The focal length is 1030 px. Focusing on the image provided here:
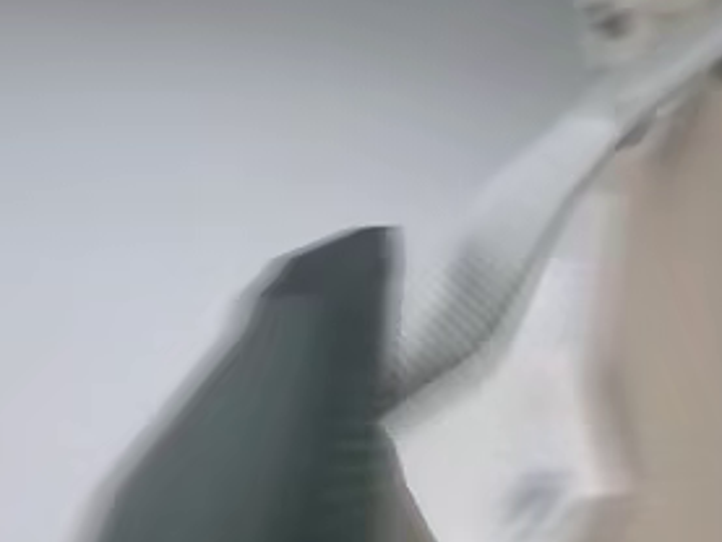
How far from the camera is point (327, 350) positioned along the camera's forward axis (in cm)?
7.4

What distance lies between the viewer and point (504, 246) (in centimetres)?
9.8

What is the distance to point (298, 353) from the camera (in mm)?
74

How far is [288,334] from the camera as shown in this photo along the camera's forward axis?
75 mm

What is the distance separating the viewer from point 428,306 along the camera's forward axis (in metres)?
0.09

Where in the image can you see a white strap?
[517,243]

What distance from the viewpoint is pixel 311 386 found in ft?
0.23

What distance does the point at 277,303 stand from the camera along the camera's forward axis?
7.9cm
